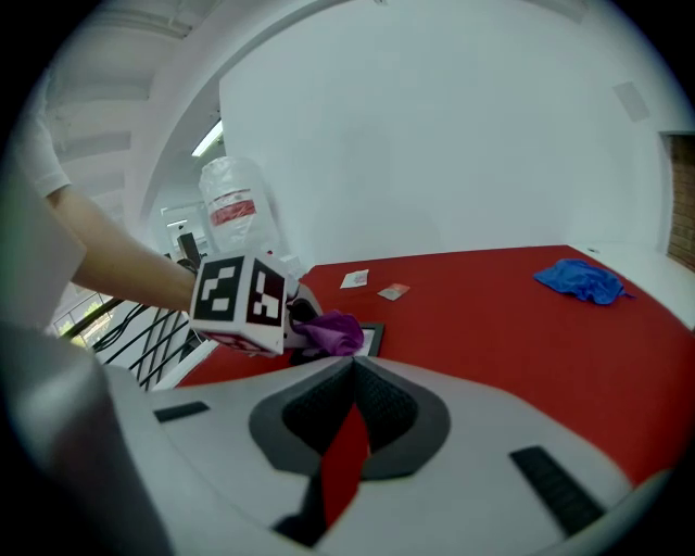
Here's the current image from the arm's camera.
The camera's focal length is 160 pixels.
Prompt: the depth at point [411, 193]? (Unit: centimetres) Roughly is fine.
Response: approximately 55 centimetres

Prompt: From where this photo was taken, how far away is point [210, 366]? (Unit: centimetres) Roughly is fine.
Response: approximately 28 centimetres

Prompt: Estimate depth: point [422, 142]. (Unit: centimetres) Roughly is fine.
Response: approximately 46 centimetres

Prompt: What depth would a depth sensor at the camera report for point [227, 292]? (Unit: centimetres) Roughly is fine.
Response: approximately 11 centimetres

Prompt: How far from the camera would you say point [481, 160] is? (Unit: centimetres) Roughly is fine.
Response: approximately 42 centimetres

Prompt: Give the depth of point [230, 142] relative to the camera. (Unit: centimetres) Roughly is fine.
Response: approximately 66 centimetres

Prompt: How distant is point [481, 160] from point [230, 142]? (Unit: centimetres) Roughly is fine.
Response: approximately 123 centimetres

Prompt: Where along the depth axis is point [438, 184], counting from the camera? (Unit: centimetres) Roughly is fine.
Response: approximately 51 centimetres

